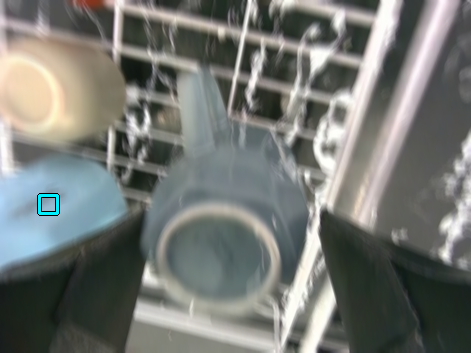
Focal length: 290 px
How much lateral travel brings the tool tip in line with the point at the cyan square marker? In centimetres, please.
10.0 cm left
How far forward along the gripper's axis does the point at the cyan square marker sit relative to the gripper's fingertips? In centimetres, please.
0.7 cm
